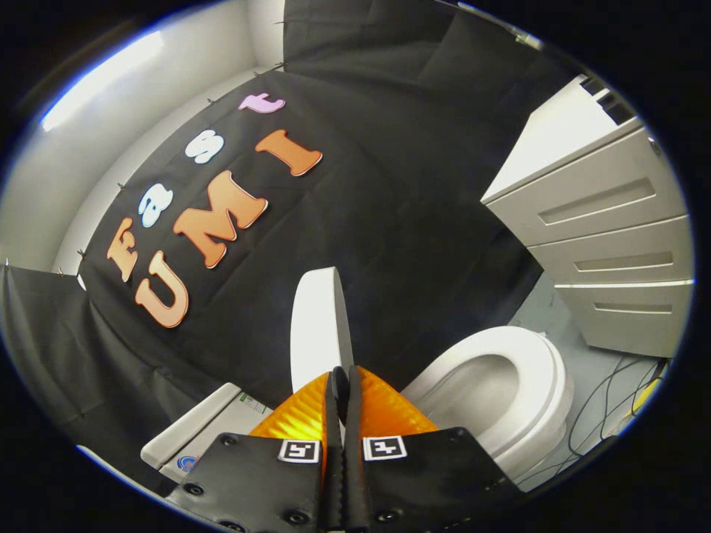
Operator: Do you have the toilet tank in sight? Write 1 for yes and 0 for no.
Robot: 1
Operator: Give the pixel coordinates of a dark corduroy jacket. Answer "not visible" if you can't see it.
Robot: not visible
Operator: How far off is the surface at (450, 192) from whoever took this picture? (in cm)
Robot: 101.5 cm.
Operator: At which pixel can you see the floor, and how far away, in cm? Answer "not visible" if you can't see it.
Robot: (539, 311), 76.4 cm
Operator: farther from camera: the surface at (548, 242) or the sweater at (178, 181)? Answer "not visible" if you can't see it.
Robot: not visible
